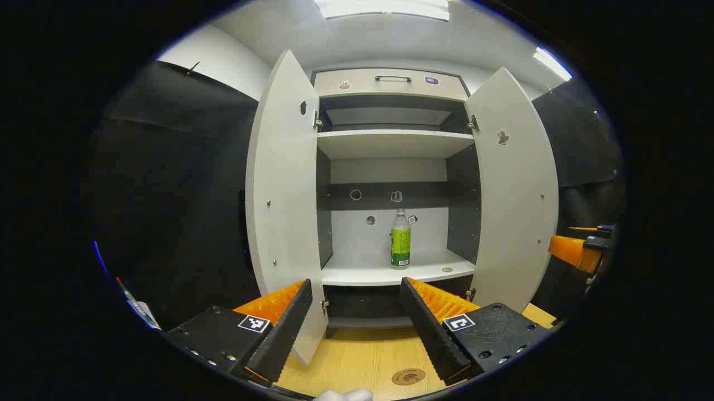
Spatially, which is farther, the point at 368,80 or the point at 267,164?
the point at 368,80

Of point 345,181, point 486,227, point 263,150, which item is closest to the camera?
point 263,150

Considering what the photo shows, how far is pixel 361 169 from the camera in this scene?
0.29 m

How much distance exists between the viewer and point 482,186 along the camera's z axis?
6.50 inches

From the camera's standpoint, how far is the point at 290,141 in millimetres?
108

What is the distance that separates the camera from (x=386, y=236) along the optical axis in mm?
291

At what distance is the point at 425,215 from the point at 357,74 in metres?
0.26

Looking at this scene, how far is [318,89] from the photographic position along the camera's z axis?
163mm

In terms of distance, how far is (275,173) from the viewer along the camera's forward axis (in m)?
0.09

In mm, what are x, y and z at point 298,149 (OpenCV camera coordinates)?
(-47, -46, 123)

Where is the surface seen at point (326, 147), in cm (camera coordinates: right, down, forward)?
(-4.3, -8.0, 21.1)

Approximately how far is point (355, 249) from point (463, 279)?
0.18 metres

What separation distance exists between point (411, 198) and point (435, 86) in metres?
0.20

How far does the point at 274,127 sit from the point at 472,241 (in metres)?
0.24

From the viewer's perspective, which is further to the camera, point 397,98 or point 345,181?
point 345,181

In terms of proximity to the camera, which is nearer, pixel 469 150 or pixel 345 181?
pixel 469 150

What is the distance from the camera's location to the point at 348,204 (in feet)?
0.96

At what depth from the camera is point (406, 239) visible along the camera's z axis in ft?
0.67

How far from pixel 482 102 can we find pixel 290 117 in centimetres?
18.4

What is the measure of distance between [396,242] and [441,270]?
2.72 inches

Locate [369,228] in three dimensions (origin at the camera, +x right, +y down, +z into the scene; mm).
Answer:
(14, 44, 292)

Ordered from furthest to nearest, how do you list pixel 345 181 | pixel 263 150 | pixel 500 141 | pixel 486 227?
pixel 345 181 > pixel 486 227 > pixel 500 141 > pixel 263 150

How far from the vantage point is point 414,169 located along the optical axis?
0.940 feet
